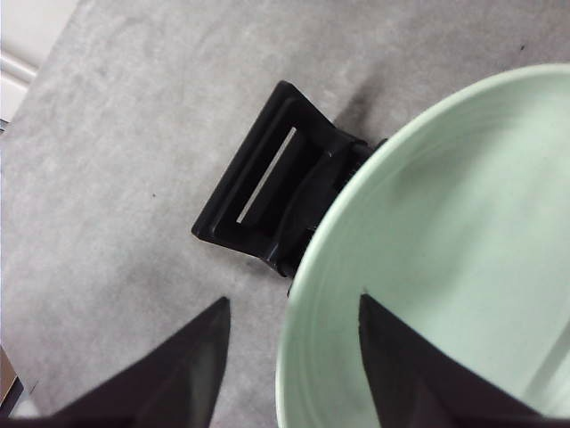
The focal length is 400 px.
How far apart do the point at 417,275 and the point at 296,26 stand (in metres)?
0.281

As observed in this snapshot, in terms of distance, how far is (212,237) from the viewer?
0.265 meters

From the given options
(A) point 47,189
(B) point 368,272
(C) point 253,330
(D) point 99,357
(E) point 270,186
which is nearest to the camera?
(B) point 368,272

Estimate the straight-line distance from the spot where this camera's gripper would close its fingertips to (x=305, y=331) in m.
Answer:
0.016

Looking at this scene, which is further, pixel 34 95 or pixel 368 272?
pixel 34 95

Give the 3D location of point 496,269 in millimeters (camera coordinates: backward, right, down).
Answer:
(-178, 90, 25)

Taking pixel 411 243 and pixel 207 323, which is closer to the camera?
pixel 207 323

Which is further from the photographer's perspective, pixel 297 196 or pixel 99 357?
pixel 99 357

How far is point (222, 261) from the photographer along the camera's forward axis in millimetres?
343

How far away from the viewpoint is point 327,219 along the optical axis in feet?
0.403

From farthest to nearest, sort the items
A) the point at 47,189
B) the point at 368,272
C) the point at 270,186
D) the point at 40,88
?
1. the point at 40,88
2. the point at 47,189
3. the point at 270,186
4. the point at 368,272

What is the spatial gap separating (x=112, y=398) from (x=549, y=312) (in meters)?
0.192

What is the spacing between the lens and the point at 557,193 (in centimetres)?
17.4

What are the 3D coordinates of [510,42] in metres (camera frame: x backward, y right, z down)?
(-0.270, 0.147, -0.114)

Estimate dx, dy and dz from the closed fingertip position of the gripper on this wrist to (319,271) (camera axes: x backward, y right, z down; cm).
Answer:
(-0.8, 0.8, -1.0)

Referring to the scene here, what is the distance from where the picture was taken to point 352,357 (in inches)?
6.15

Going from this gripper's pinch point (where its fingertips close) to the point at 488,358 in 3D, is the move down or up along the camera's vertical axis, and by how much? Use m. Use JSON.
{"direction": "down", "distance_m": 0.037}

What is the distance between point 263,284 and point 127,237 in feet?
0.564

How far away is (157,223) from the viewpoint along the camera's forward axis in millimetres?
391

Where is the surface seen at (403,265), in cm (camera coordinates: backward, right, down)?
(-16.3, 4.5, 2.1)

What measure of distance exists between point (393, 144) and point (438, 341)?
101 millimetres

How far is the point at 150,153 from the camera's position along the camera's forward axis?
1.376 ft

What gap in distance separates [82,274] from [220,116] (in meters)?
0.224

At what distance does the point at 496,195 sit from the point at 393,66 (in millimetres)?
174

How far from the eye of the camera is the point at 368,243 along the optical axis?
0.494ft

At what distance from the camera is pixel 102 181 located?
1.470 ft

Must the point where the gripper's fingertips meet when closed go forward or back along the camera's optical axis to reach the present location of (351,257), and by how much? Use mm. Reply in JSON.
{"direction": "forward", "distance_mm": 23}
